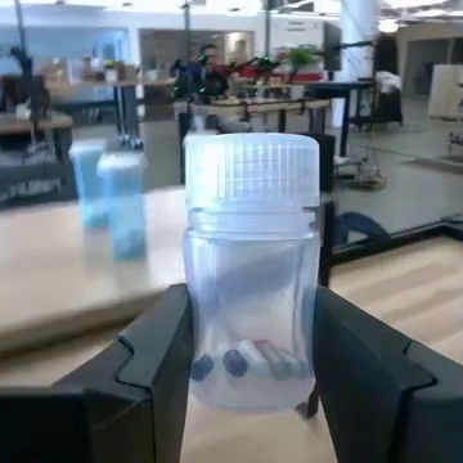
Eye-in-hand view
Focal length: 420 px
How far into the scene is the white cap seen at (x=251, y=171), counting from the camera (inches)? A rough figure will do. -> 4 inches
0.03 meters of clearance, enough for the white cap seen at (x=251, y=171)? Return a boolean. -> True
